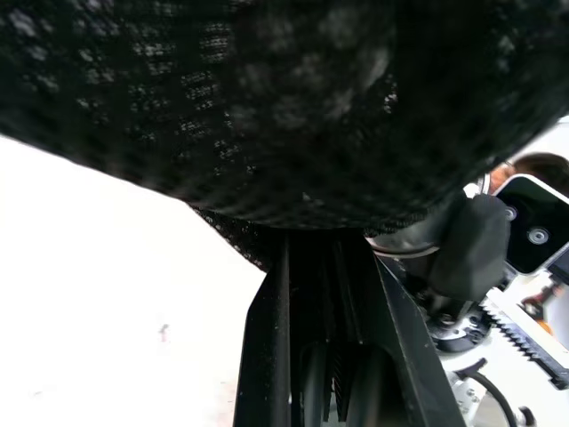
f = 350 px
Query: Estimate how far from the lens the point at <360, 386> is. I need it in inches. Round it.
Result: 2
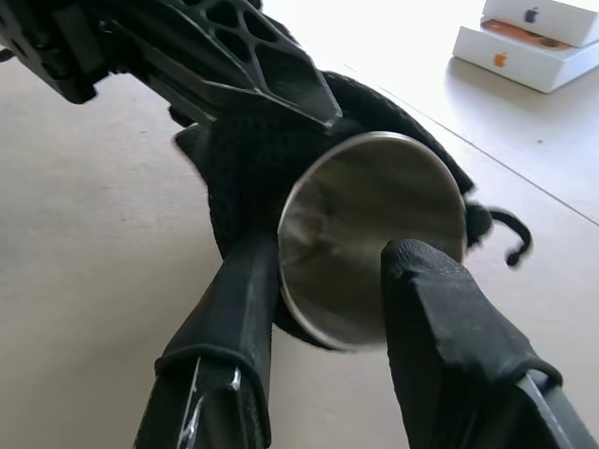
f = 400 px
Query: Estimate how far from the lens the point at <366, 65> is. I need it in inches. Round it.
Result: 14
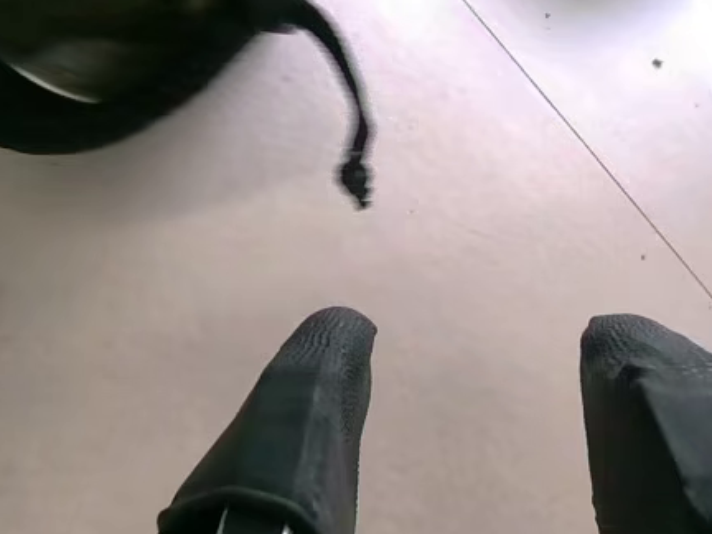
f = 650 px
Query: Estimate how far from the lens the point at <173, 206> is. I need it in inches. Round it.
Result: 7
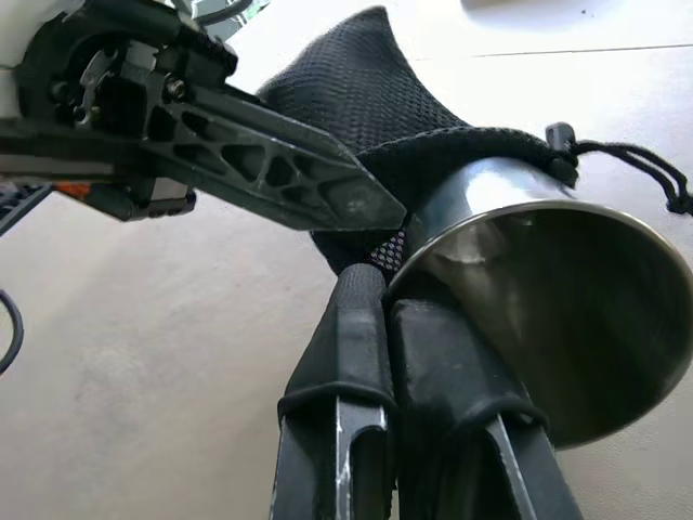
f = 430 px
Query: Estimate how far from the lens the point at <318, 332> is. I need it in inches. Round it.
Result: 3
